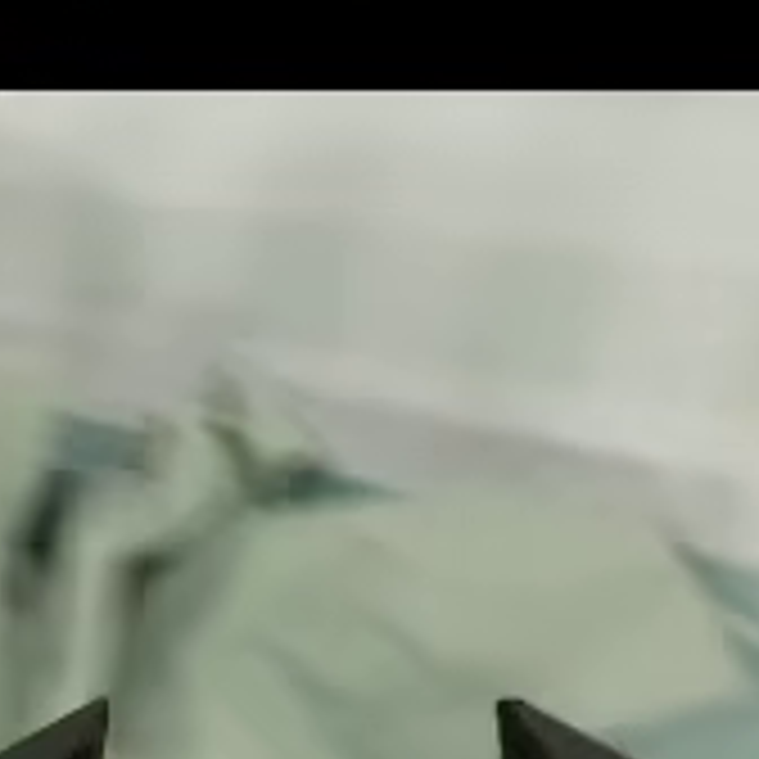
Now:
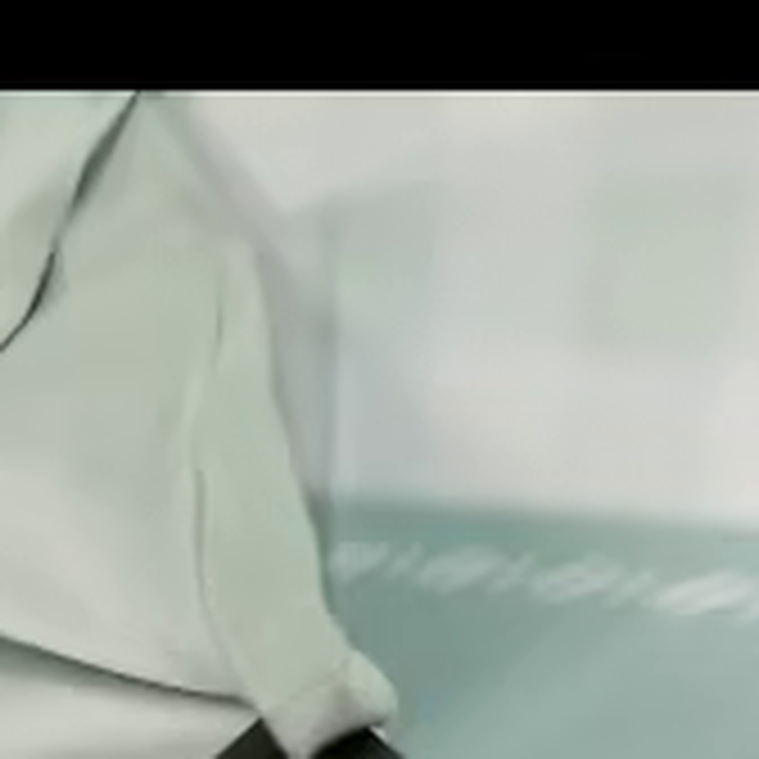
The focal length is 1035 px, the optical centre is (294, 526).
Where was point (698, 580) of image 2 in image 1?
out of view
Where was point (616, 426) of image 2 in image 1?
out of view
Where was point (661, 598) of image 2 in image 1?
out of view
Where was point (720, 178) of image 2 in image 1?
out of view
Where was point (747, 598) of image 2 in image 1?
out of view
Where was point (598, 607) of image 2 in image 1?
out of view
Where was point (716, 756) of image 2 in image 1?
out of view
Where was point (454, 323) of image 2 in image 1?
out of view
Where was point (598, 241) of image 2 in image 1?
out of view
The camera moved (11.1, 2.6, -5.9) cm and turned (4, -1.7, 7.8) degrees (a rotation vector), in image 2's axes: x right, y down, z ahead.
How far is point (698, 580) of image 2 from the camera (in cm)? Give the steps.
Same point in image 1: out of view, so can't triangulate
Depth by eye ≈ 28.7 cm
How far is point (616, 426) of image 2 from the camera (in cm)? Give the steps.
Same point in image 1: out of view, so can't triangulate
Depth by eye ≈ 28.8 cm
